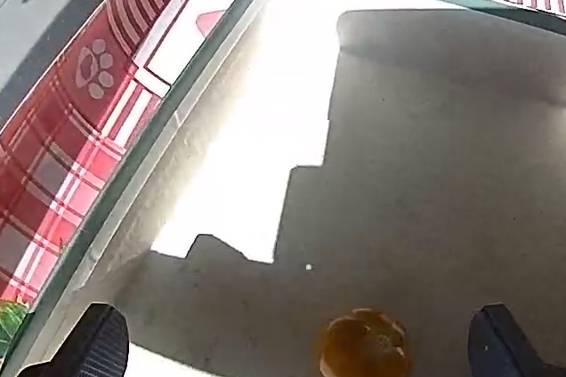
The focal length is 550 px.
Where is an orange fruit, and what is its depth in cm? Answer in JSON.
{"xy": [363, 355], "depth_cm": 12.0}
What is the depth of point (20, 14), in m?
1.18
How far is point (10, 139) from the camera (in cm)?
13.3
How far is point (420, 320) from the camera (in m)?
0.14
